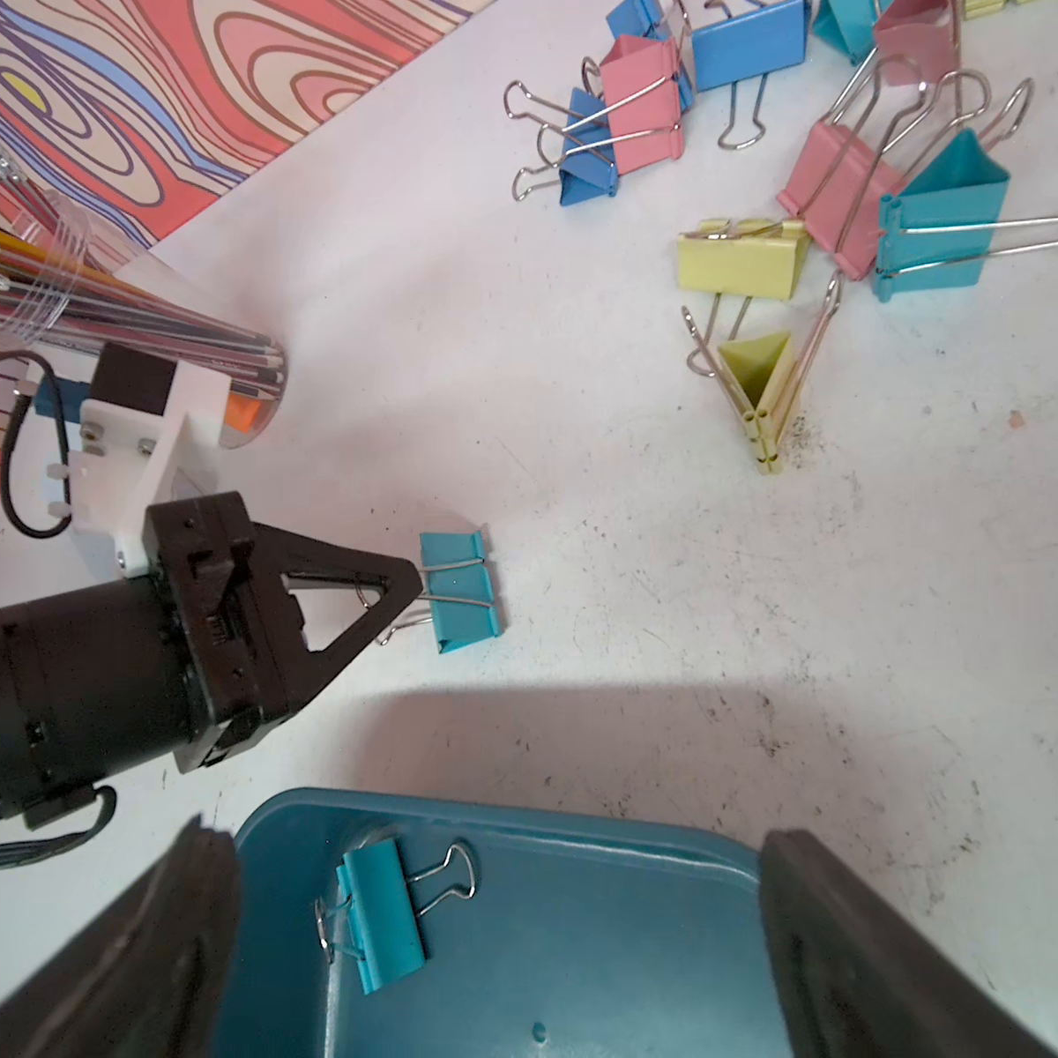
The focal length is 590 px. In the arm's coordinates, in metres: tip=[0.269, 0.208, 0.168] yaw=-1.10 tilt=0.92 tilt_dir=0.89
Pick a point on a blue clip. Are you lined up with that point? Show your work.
Blue clip: pixel (381, 945)
Where the gripper would land, going straight down: (665, 821)
Gap right in the image ≈ -0.140 m
Gap up in the image ≈ -0.055 m
Image right, in the arm's axes = (cos(yaw), sin(yaw)) = (cos(-1.10), sin(-1.10)) = (0.454, -0.891)
Image up, in the arm's axes = (-sin(yaw), cos(yaw)) = (0.891, 0.454)
Move = gap right × image right + gap up × image up = -0.140 × (0.454, -0.891) + (-0.055) × (0.891, 0.454) = (-0.113, 0.100) m
Target = tip + move = (0.269, 0.208) + (-0.113, 0.100) = (0.156, 0.308) m
Length of the move = √((-0.113)² + 0.100²) = 0.151 m
Lined up (within 0.02 m)? 0.151 ≥ 0.02, so no
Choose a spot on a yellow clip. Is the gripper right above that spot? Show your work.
Yellow clip: pixel (745, 258)
Where the gripper would land, going straight down: (665, 821)
Gap right in the image ≈ 0.042 m
Gap up in the image ≈ 0.211 m
Image right, in the arm's axes = (cos(yaw), sin(yaw)) = (cos(-1.10), sin(-1.10)) = (0.454, -0.891)
Image up, in the arm's axes = (-sin(yaw), cos(yaw)) = (0.891, 0.454)
Move = gap right × image right + gap up × image up = 0.042 × (0.454, -0.891) + 0.211 × (0.891, 0.454) = (0.207, 0.058) m
Target = tip + move = (0.269, 0.208) + (0.207, 0.058) = (0.476, 0.266) m
Length of the move = √(0.207² + 0.058²) = 0.215 m
Lined up (within 0.02 m)? 0.215 ≥ 0.02, so no
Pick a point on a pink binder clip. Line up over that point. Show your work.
Pink binder clip: pixel (927, 38)
Where the gripper would land, going straight down: (665, 821)
Gap right in the image ≈ 0.122 m
Gap up in the image ≈ 0.276 m
Image right, in the arm's axes = (cos(yaw), sin(yaw)) = (cos(-1.10), sin(-1.10)) = (0.454, -0.891)
Image up, in the arm's axes = (-sin(yaw), cos(yaw)) = (0.891, 0.454)
Move = gap right × image right + gap up × image up = 0.122 × (0.454, -0.891) + 0.276 × (0.891, 0.454) = (0.301, 0.017) m
Target = tip + move = (0.269, 0.208) + (0.301, 0.017) = (0.570, 0.225) m
Length of the move = √(0.301² + 0.017²) = 0.301 m
Already lined up (within 0.02 m)? 0.301 ≥ 0.02, so no
